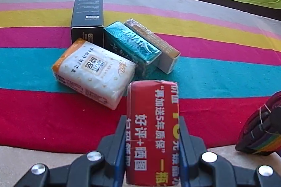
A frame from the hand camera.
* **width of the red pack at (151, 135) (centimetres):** 2.6
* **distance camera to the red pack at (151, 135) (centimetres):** 8.9
